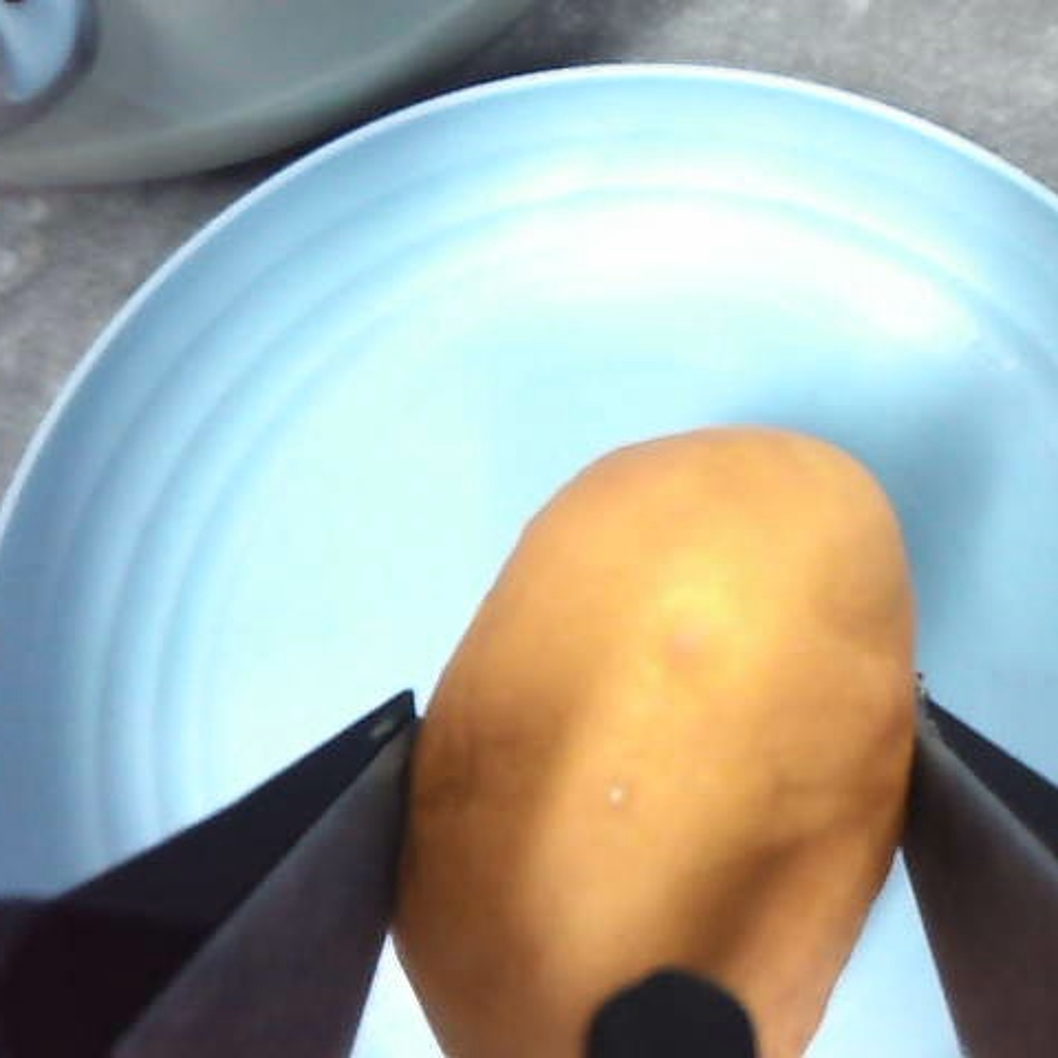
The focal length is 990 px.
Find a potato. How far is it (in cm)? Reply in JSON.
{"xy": [675, 706], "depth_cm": 9.4}
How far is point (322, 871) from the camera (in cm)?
9.7
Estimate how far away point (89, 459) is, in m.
0.163
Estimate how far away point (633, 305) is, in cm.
17.5
